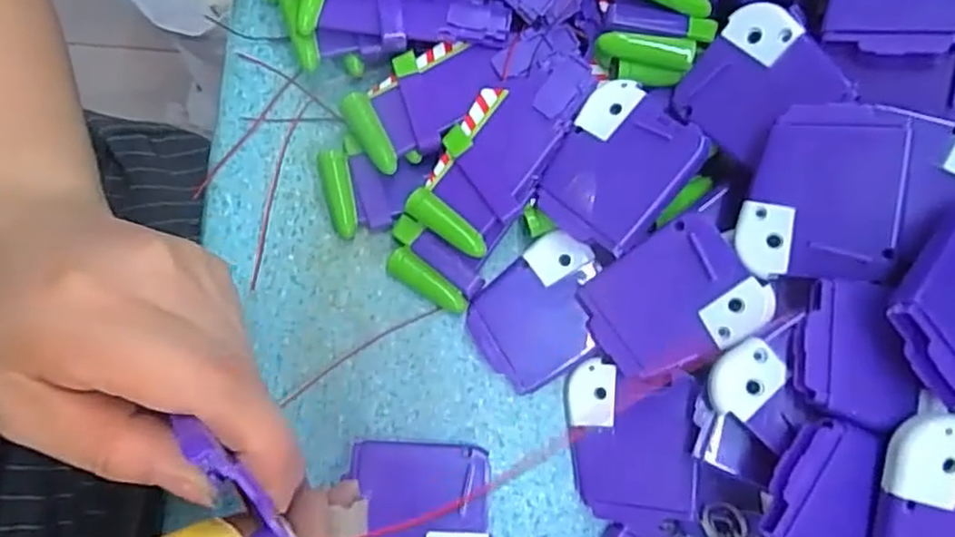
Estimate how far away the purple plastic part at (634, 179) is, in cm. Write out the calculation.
Endpoints: (656, 99), (561, 230)
Real span ≈ 6.4 cm
Apparent span = √((656 − 561)² + (230 − 99)²) = 162 px
Focal length ≈ 670 px
Depth = focal length × real span / apparent span = 670 × 6.4 / 162 = 26.5 cm
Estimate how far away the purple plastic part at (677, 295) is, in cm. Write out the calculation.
Endpoints: (599, 347), (735, 252)
Real span ≈ 6.5 cm
Apparent span = √((735 − 599)² + (347 − 252)²) = 166 px
Depth = focal length × real span / apparent span = 670 × 6.5 / 166 = 26.2 cm
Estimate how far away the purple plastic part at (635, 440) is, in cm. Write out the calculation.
Endpoints: (680, 373), (680, 520)
Real span ≈ 5.8 cm
Apparent span = 520 − 373 = 147 px
Depth = focal length × real span / apparent span = 670 × 5.8 / 147 = 26.4 cm
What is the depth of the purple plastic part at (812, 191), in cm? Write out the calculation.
Endpoints: (740, 210), (902, 210)
Real span ≈ 5.8 cm
Apparent span = 902 − 740 = 162 px
Depth = focal length × real span / apparent span = 670 × 5.8 / 162 = 24.0 cm
